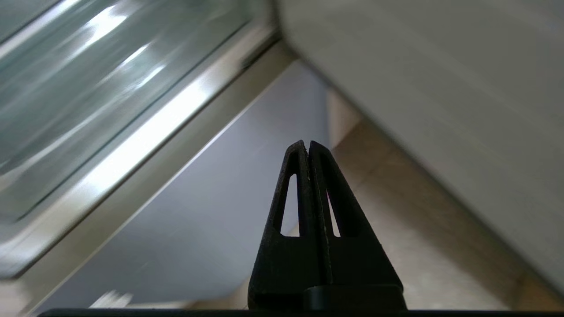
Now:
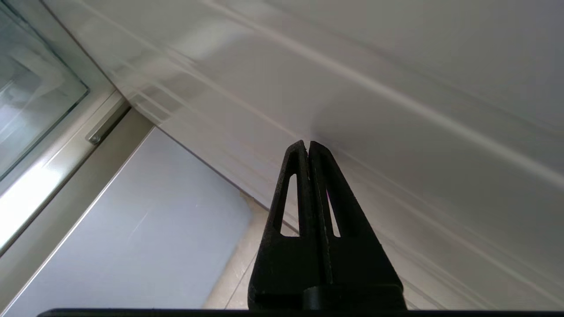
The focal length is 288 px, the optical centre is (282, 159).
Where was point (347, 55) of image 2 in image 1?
out of view
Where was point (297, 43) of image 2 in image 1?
out of view
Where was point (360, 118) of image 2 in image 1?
out of view
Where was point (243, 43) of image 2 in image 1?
out of view
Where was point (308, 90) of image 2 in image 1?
out of view
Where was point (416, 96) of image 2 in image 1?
out of view
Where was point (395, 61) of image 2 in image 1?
out of view
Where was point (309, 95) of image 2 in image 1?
out of view
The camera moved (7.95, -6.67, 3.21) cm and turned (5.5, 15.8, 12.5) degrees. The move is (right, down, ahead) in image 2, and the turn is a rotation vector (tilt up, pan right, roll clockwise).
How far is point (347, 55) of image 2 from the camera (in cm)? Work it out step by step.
Same point in image 1: out of view, so can't triangulate
Estimated depth ≈ 9.2 cm
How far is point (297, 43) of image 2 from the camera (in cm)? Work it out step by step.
Same point in image 1: out of view, so can't triangulate
Estimated depth ≈ 10.3 cm
